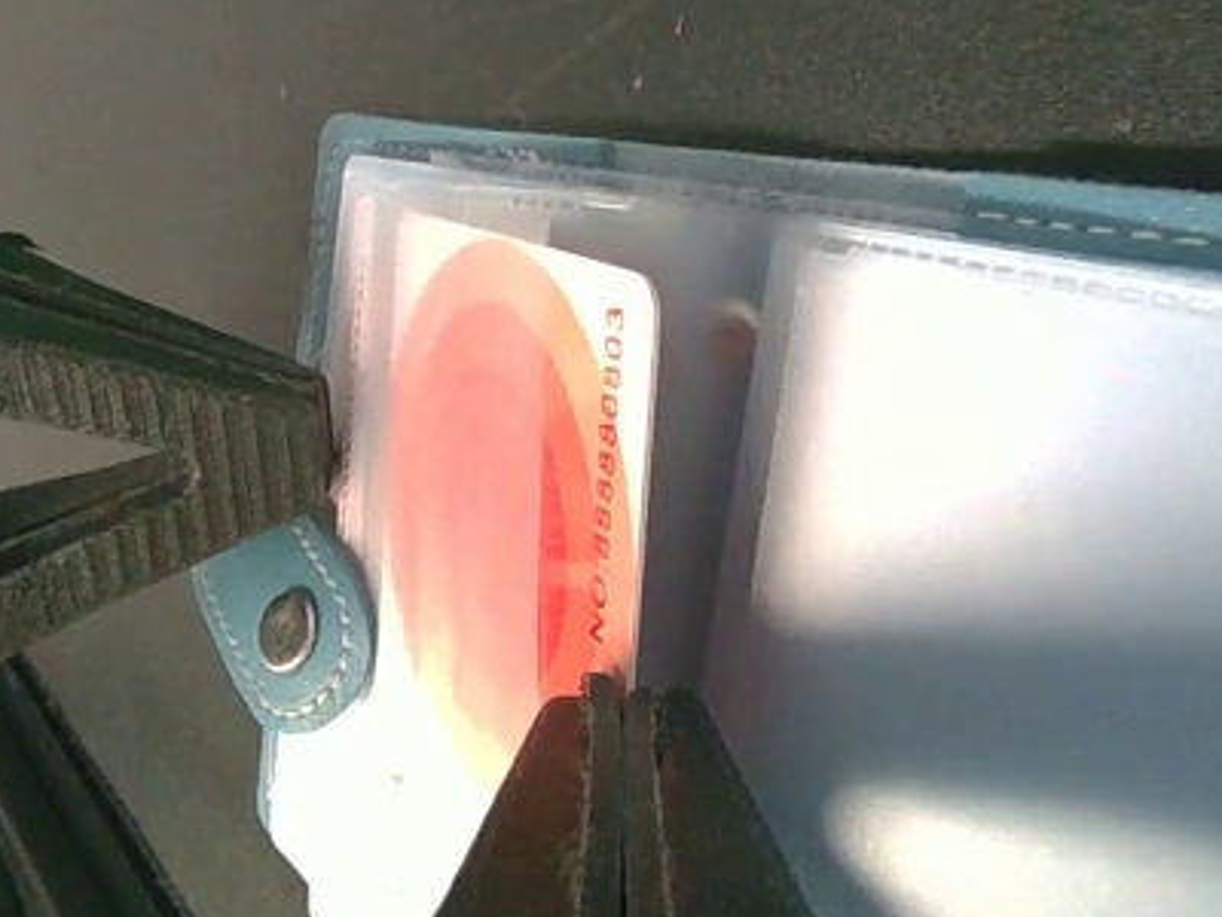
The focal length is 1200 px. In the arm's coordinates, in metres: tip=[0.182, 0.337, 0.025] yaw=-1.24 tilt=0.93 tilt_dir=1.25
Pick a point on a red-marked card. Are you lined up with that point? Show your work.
Red-marked card: at (520, 377)
Going straight down, the gripper lands at: (621, 759)
Offset right in the picture ≈ -0.017 m
Offset up in the picture ≈ 0.031 m
Picture right, in the arm's axes = (cos(yaw), sin(yaw)) = (cos(-1.24), sin(-1.24)) = (0.325, -0.946)
Picture up, in the arm's axes = (-sin(yaw), cos(yaw)) = (0.946, 0.325)
Move = offset right × picture right + offset up × picture up = -0.017 × (0.325, -0.946) + 0.031 × (0.946, 0.325) = (0.024, 0.026) m
Goal = tip + move = (0.182, 0.337) + (0.024, 0.026) = (0.206, 0.363) m
Distance to move = √(0.024² + 0.026²) = 0.035 m
Lined up (within 0.02 m)? 0.035 ≥ 0.02, so no
